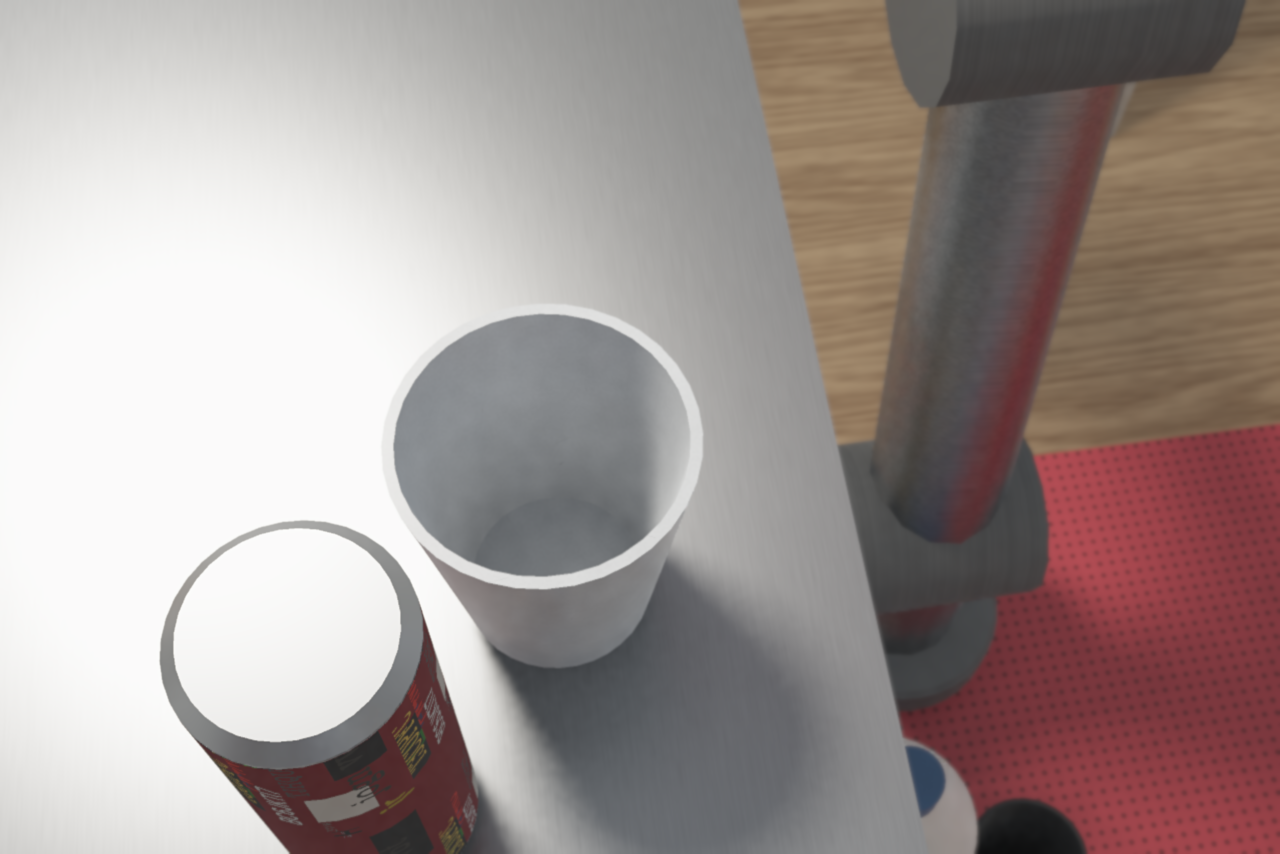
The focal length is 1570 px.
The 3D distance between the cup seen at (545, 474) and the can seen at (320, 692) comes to 162 millimetres.
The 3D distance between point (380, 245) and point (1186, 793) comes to 729 millimetres.
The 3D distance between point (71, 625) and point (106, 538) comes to 28 millimetres.
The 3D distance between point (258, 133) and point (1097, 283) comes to 1646 millimetres.
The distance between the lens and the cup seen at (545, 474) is 460 millimetres.
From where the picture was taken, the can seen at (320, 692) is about 306 millimetres away.
